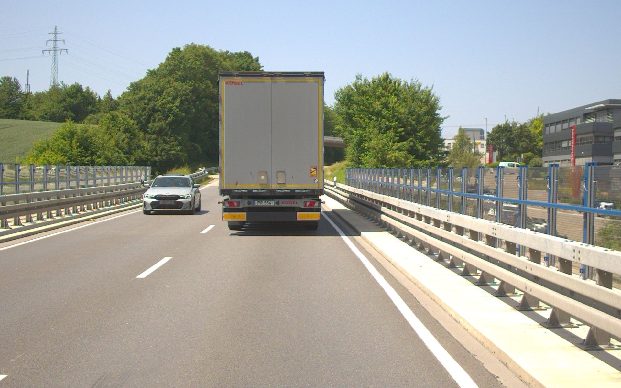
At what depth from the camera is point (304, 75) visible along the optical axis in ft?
86.2

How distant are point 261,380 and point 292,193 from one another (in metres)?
21.3

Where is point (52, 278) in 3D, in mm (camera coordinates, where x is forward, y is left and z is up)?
(16217, 3750, -1280)

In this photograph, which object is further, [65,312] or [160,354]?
[65,312]

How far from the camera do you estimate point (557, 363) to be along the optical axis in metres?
8.72

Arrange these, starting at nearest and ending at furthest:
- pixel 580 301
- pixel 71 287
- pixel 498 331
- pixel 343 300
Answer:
pixel 580 301 < pixel 498 331 < pixel 343 300 < pixel 71 287

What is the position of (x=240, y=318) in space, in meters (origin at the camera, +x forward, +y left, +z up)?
(11.94, 0.74, -1.38)

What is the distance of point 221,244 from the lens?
2315 cm

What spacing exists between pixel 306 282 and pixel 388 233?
399 inches

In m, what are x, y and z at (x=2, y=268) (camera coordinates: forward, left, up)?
(17.61, 4.86, -1.24)

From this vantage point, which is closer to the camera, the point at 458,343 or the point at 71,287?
the point at 458,343

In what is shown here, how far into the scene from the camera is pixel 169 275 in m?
16.6

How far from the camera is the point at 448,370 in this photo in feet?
29.2

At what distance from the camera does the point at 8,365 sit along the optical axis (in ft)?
29.5

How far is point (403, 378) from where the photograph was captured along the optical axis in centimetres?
857

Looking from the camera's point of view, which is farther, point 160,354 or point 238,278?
point 238,278

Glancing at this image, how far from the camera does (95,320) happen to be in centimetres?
1184

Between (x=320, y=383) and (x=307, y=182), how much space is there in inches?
712

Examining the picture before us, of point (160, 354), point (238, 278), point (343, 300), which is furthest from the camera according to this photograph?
point (238, 278)

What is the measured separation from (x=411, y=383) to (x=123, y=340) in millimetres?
3242

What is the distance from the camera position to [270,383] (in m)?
8.30

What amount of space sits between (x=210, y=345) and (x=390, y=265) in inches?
346

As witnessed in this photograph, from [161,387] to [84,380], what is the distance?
0.72 meters
